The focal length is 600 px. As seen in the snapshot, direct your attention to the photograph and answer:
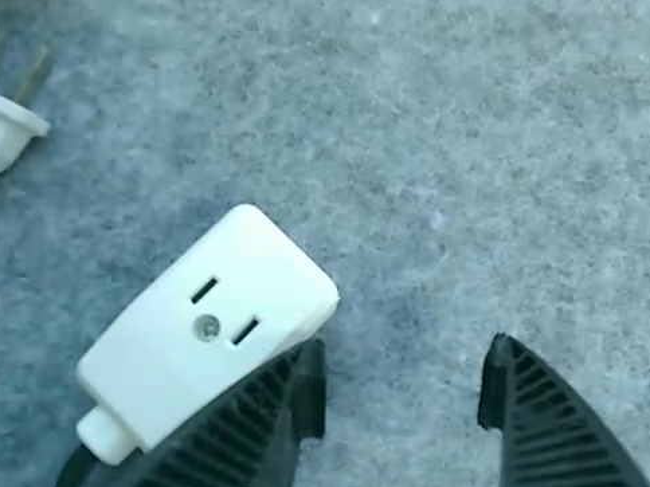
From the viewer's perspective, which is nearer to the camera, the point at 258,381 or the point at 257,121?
the point at 258,381

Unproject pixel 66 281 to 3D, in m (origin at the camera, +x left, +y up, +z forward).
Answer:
(0.058, -0.008, 0.142)

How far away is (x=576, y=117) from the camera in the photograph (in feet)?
0.520

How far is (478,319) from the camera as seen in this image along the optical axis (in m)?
0.145

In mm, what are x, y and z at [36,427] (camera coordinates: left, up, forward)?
(61, -39, 135)

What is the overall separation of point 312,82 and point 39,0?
6.9cm

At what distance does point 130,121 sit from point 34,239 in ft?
0.114

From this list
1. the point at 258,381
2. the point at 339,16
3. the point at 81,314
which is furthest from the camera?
the point at 339,16

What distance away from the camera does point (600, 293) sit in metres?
0.148

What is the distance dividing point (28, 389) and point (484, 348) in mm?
102

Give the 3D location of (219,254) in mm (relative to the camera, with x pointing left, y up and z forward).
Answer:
(22, -2, 129)

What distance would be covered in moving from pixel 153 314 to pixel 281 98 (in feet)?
0.205

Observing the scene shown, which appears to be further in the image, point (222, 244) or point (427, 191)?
point (427, 191)

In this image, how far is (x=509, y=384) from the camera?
0.106 meters

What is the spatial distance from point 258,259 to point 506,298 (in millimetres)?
62

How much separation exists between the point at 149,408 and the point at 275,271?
3.6cm

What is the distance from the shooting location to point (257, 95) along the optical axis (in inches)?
6.06

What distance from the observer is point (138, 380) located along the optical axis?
125mm

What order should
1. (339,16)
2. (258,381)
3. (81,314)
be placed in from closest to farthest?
(258,381), (81,314), (339,16)

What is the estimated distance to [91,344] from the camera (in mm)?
139

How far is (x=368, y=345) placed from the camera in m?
0.142

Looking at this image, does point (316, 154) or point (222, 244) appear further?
point (316, 154)

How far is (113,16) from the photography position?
6.10 inches
